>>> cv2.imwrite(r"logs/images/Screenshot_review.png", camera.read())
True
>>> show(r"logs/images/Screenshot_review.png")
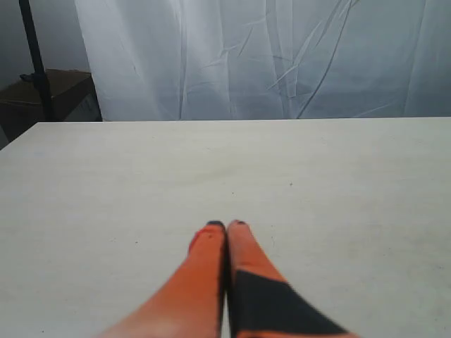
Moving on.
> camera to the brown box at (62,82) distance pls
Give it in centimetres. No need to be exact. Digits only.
88
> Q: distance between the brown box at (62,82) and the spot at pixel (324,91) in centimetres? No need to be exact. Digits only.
64
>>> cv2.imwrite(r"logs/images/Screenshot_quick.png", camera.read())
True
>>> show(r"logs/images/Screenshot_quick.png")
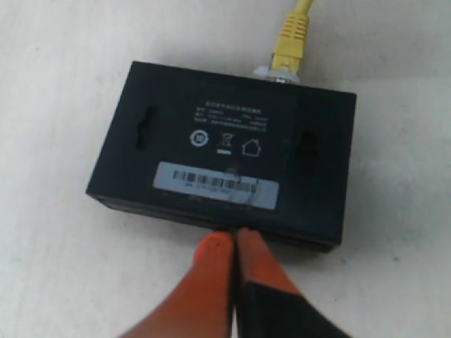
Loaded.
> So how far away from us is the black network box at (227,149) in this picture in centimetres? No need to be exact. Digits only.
13
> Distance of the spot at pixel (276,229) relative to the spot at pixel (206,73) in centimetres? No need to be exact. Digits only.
6
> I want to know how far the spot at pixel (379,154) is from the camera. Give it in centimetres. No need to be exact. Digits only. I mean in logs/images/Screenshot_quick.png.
15
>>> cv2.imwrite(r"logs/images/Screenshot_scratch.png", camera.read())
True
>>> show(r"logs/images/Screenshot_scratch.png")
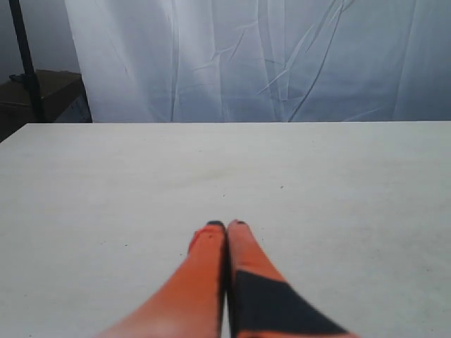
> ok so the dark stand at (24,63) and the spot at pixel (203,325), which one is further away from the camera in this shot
dark stand at (24,63)
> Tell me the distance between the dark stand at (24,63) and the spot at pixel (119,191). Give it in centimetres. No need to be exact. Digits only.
46
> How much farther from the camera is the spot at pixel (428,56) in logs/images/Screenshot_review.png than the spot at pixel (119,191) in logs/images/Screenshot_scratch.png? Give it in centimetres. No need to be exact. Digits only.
27
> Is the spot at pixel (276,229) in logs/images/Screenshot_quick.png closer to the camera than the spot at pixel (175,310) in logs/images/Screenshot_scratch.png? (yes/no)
no
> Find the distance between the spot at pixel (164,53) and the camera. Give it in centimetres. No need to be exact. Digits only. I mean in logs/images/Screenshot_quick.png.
17
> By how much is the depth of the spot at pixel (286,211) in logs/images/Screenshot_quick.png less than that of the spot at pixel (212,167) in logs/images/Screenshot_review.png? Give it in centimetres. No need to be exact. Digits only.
41
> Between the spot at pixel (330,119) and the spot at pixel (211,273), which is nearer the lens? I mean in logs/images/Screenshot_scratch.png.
spot at pixel (211,273)
